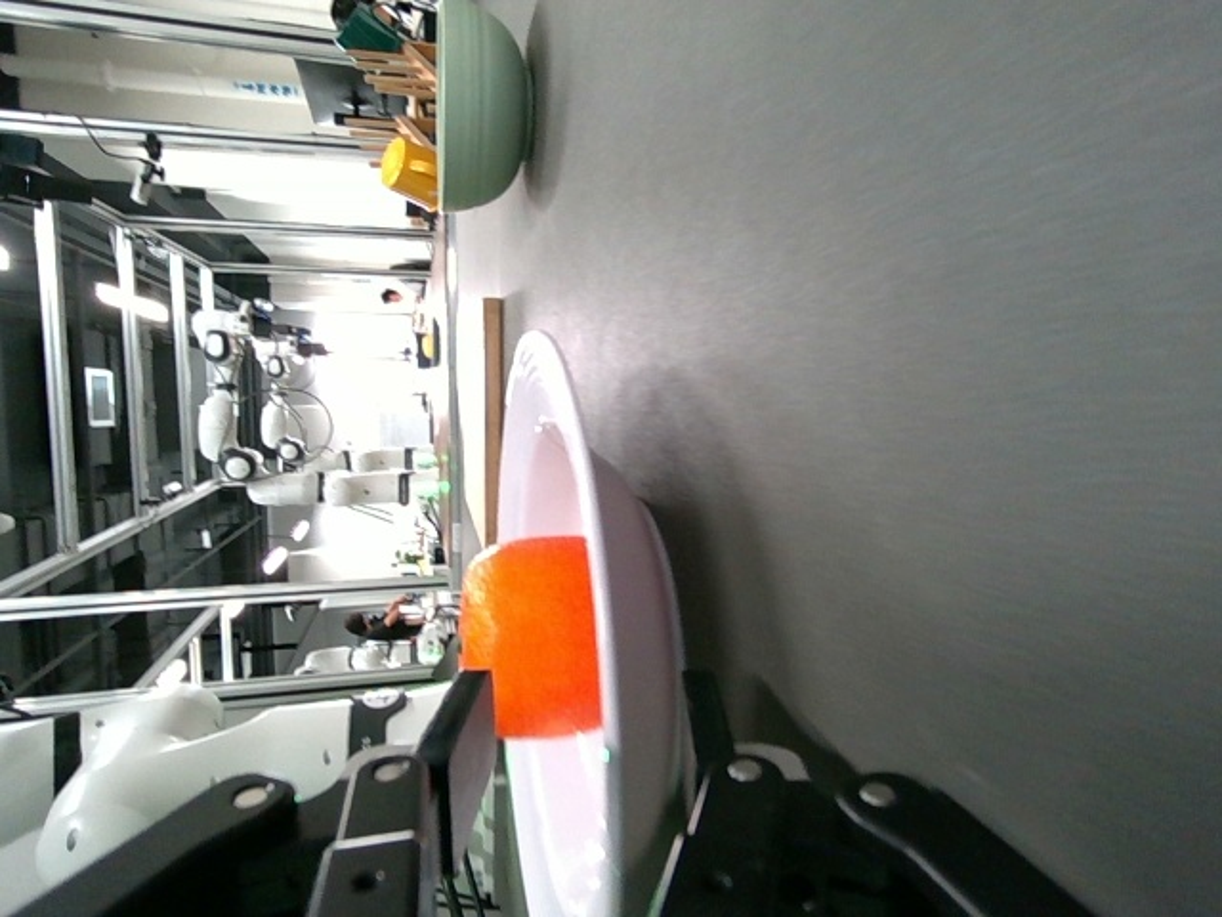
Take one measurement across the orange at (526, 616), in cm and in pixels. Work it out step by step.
Actual size ≈ 5.5 cm
Opposite edges: (521, 541), (535, 737)
Size in pixels = √((535 − 521)² + (737 − 541)²) = 196 px
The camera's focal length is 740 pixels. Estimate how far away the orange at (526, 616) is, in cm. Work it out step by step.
Distance = focal length × actual size ÷ size in pixels = 740 × 5.5 ÷ 196 = 20.8 cm
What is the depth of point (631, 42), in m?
0.250
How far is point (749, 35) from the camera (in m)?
0.161
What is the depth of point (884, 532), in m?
0.118
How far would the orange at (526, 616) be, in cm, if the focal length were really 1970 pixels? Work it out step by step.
Distance = focal length × actual size ÷ size in pixels = 1970 × 5.5 ÷ 196 = 55.3 cm
